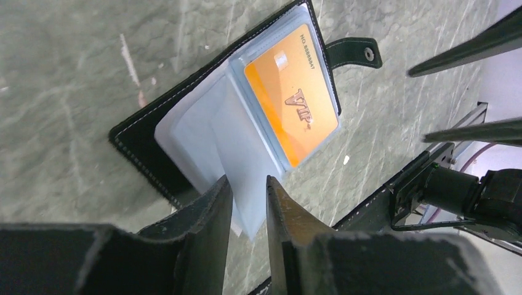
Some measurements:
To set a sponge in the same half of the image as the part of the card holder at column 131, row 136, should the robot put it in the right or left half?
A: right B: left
B

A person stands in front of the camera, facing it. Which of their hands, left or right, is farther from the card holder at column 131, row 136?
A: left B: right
A

